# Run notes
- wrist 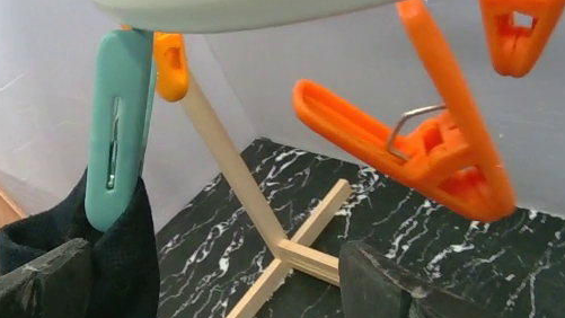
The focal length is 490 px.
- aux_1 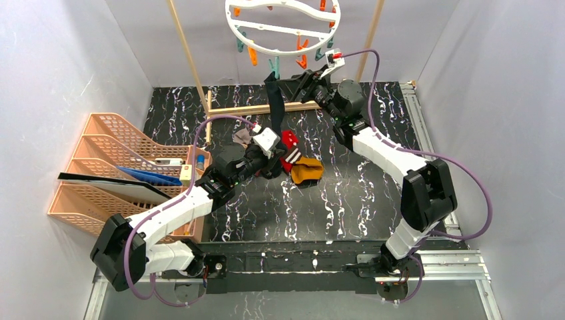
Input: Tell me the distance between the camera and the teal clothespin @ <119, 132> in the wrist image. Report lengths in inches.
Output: 5.2
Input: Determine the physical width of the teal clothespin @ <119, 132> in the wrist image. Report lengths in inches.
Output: 0.6
